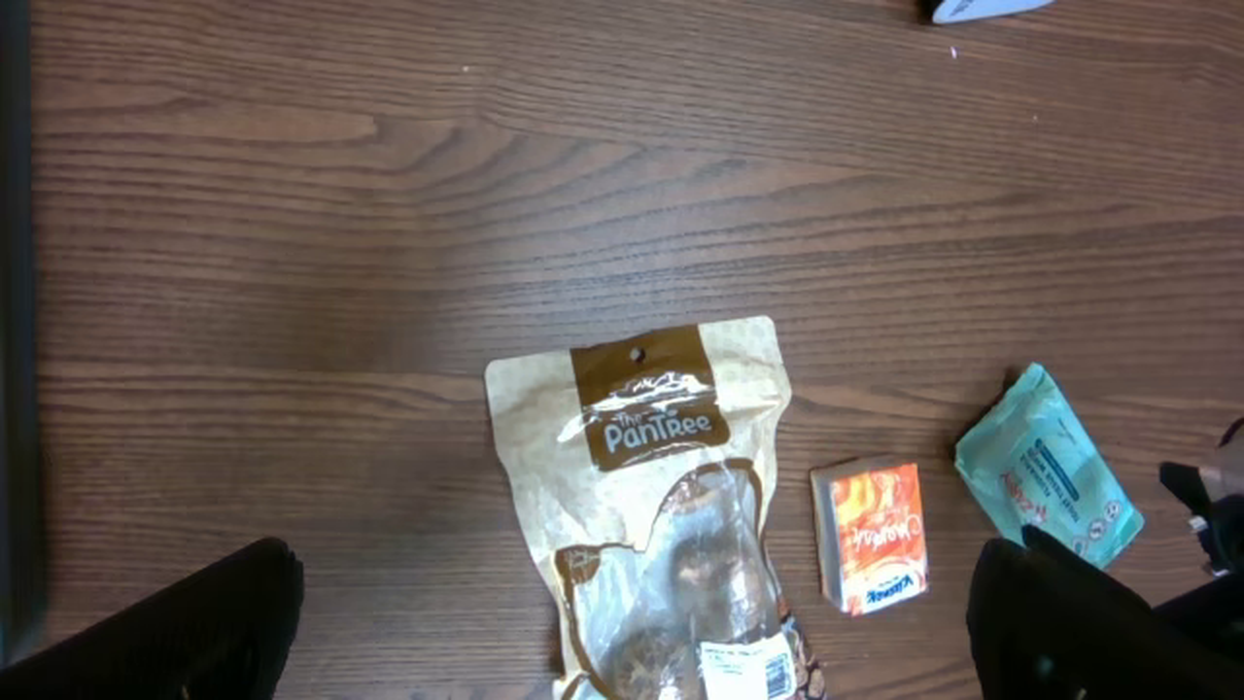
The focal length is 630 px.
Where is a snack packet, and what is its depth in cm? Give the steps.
Location: (1035, 469)
Edge pixels: (991, 517), (1094, 448)
Apparent size = √((1094 - 991)² + (517 - 448)²) = 124 px
True size ≈ 7.2 cm
Depth = focal length × true size / apparent size = 630 × 7.2 / 124 = 36.6 cm
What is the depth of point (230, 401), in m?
0.293
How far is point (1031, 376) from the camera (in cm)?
36.2
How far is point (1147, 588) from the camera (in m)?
0.405
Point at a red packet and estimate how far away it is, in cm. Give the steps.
Location: (865, 489)
Edge pixels: (863, 459), (878, 608)
Apparent size = √((878 - 863)² + (608 - 459)²) = 150 px
True size ≈ 8.0 cm
Depth = focal length × true size / apparent size = 630 × 8.0 / 150 = 33.6 cm
